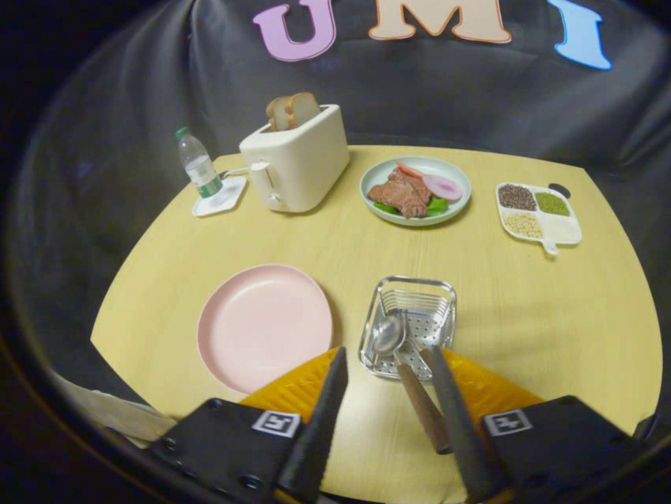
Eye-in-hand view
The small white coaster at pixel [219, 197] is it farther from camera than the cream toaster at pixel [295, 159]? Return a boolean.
true

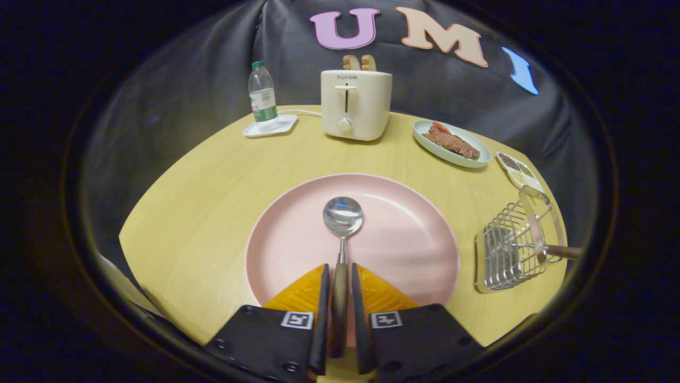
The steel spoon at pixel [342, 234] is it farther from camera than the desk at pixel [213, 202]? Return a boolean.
false

